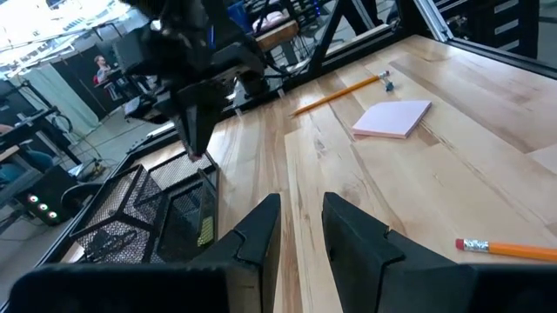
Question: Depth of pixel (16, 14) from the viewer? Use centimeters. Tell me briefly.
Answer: I'd say 385.8 centimetres.

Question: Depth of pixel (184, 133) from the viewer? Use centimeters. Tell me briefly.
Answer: I'd say 30.9 centimetres.

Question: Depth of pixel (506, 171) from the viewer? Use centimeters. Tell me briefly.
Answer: I'd say 24.6 centimetres.

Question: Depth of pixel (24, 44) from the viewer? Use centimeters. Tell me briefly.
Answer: I'd say 393.6 centimetres.

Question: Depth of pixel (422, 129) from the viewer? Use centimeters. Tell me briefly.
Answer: I'd say 33.6 centimetres.

